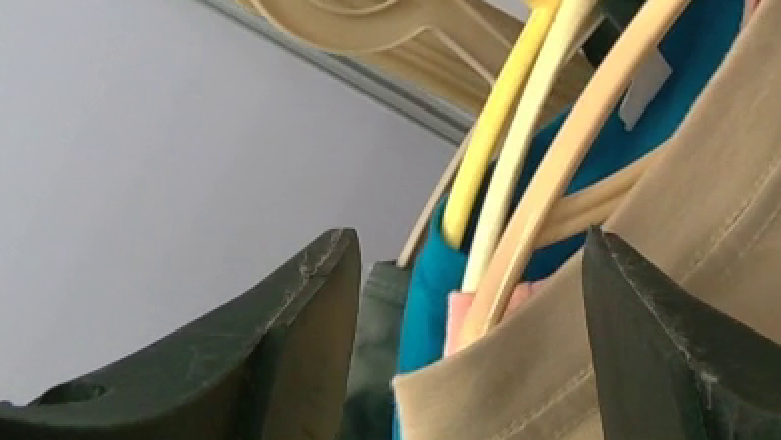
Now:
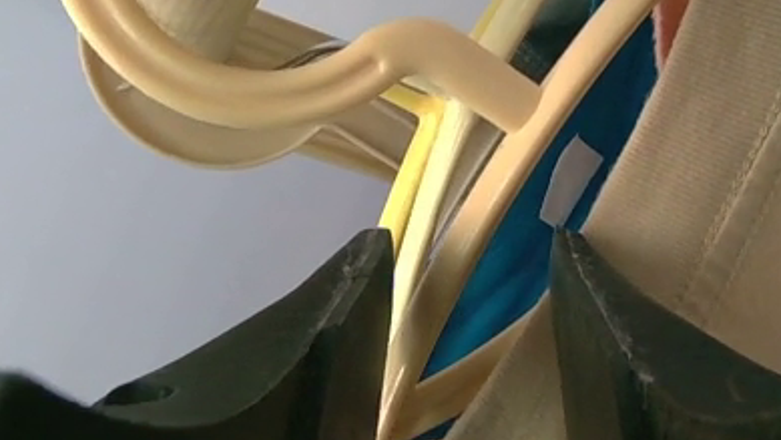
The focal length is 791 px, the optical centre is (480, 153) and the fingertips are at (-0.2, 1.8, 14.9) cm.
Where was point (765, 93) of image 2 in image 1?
out of view
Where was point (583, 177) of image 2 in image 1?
[655, 85]
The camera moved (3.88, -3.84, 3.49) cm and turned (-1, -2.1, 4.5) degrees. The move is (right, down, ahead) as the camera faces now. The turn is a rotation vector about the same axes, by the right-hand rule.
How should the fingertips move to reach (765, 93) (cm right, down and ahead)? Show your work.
Same point in image 1: out of view, so can't triangulate
Estimated depth ≈ 13.9 cm
Right of the camera = (x - centre x) · depth / focal length = (765 - 480) · 13.9 / 791 = 5.0 cm
Down from the camera = (y - centre y) · depth / focal length = (93 - 153) · 13.9 / 791 = -1.1 cm
From the fingertips = (right, down, depth) - fingertips = (5.0, -1.1, 13.9) - (-0.2, 1.8, 14.9) = (5.2, -2.9, -1.0) cm
Is that point where the fingertips would close? no
